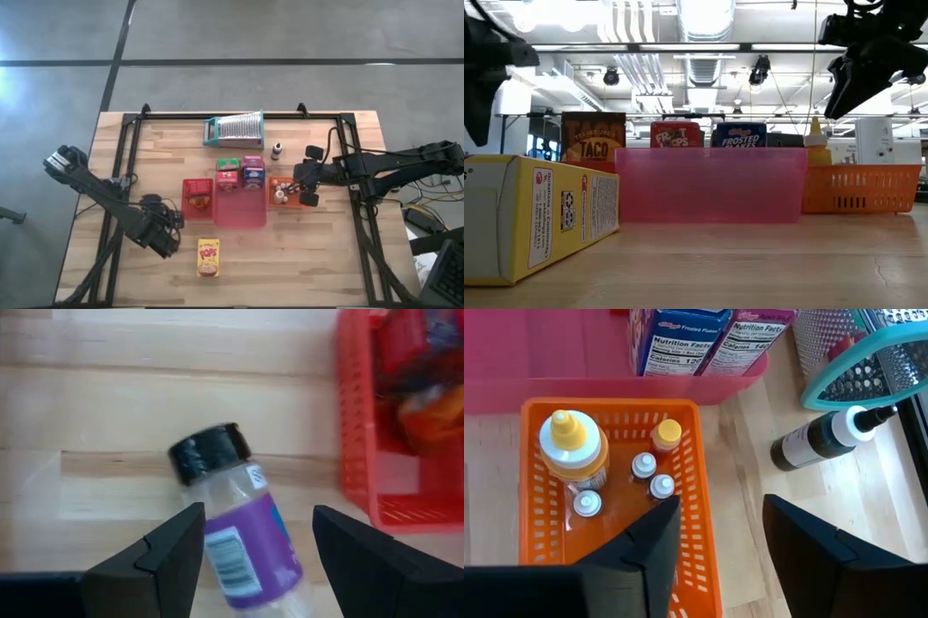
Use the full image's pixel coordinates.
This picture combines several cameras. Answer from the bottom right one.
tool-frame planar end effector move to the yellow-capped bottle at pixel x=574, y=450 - 70 mm left, 14 mm up.
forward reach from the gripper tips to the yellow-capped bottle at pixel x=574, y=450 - 29 mm.
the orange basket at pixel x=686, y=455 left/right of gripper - Left.
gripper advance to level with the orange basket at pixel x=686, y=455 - 103 mm.
